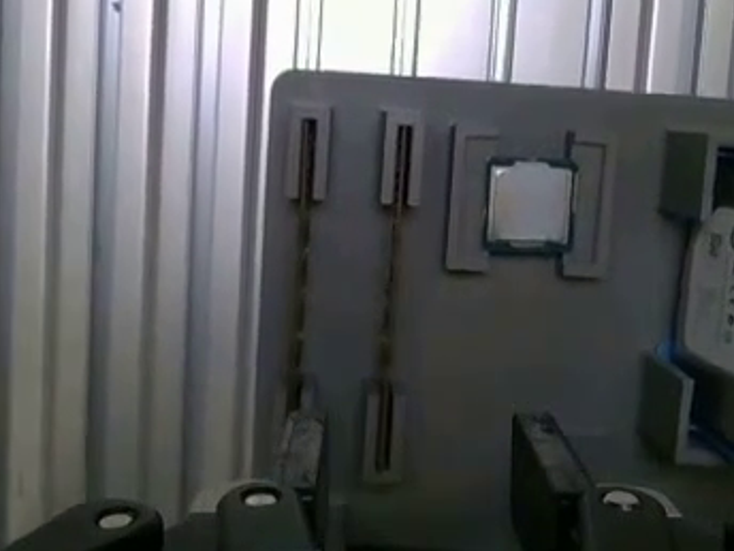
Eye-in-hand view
Based on this photo, what's the distance between point (80, 41) and the grey fixture tray @ (530, 368) (centimetres)? Round it.
=> 22 cm
For this image, determine the depth of the grey fixture tray @ (530, 368). Report lengths in centimetres. Round it.
=> 35 cm
Tell me the distance from the viewpoint to point (485, 428). Report lengths in centimetres. Round it.
=> 35 cm
